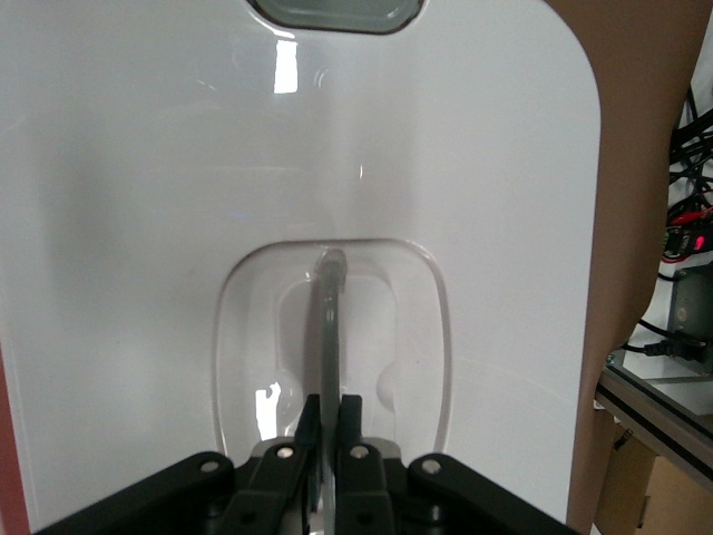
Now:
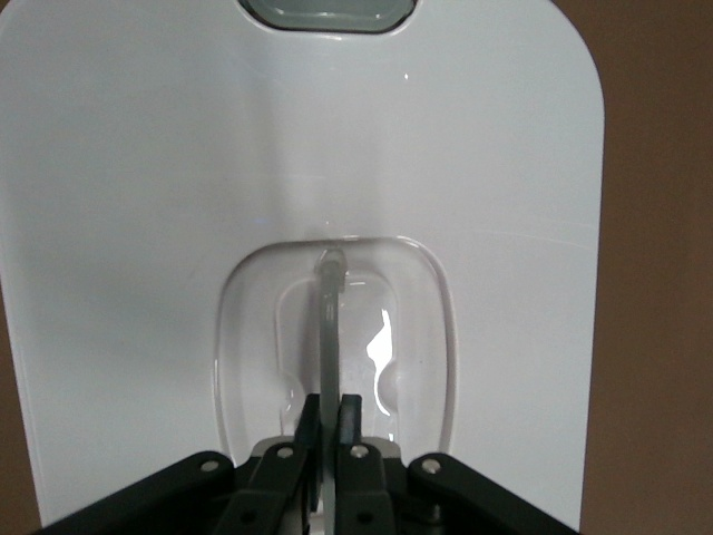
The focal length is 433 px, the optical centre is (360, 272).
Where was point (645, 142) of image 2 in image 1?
hidden
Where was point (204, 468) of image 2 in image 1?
on the gripper
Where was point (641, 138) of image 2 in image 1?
hidden
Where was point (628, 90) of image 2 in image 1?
hidden
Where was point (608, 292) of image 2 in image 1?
hidden
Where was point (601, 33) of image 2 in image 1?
hidden
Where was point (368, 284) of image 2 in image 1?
moved
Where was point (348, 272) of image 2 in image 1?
moved
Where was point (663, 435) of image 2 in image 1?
hidden
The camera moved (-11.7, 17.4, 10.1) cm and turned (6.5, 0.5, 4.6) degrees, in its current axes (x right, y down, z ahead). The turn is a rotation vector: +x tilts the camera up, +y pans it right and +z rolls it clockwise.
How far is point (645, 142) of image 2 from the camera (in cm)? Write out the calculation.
In image 1: hidden, so can't triangulate
Depth ≈ 35.5 cm
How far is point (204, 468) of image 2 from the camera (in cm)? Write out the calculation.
In image 1: it moves with the camera, so can't triangulate
Depth ≈ 10.9 cm
